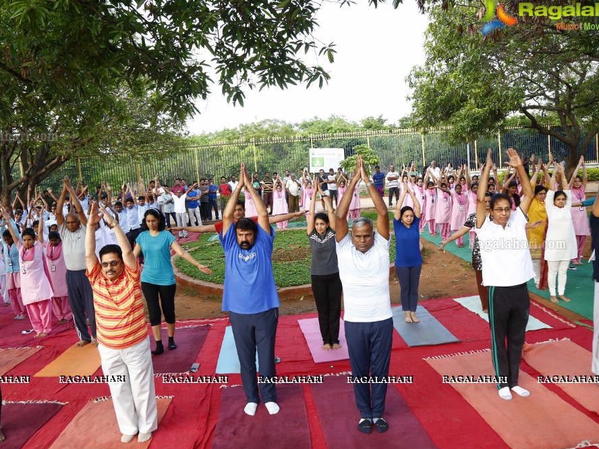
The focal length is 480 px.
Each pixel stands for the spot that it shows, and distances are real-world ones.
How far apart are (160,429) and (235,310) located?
1239mm

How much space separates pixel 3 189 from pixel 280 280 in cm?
1139

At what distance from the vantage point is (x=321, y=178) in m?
18.2

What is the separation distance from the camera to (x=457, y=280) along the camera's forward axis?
8.75 m

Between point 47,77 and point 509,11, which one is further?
point 509,11

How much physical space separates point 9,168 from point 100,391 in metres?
12.9

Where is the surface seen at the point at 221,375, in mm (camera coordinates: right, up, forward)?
(-864, -1671, 5313)

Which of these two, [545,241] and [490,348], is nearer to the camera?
[490,348]

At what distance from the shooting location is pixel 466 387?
4.65 m

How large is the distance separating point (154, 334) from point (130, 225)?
19.1 ft

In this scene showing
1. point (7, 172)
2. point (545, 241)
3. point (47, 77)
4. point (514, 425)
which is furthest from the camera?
point (7, 172)

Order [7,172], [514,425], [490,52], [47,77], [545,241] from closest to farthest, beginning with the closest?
[514,425] → [47,77] → [545,241] → [490,52] → [7,172]

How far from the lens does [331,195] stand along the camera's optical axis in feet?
57.1

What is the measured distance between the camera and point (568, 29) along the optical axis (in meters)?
8.27

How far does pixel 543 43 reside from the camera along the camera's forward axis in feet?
31.5

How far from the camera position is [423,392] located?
4.65 m

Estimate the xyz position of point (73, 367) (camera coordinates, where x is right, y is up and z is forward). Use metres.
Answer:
(-2.72, -1.73, 5.76)

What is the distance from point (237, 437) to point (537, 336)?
384 cm

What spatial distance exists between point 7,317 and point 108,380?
5615mm

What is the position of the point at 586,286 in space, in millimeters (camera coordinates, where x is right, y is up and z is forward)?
(4542, -976, 7620)

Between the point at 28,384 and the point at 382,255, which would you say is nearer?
the point at 382,255

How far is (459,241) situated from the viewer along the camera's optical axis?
36.9 ft

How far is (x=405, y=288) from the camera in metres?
6.43
